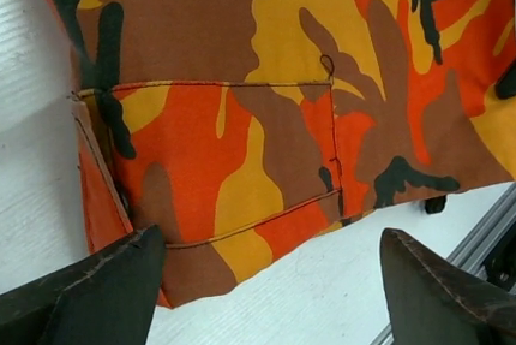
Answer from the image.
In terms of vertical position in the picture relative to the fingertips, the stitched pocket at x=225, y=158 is further up.
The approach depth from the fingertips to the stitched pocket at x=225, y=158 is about 0.076 meters.
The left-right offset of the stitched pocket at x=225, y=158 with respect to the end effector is 0.026 meters to the left.
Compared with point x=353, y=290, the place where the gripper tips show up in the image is higher.
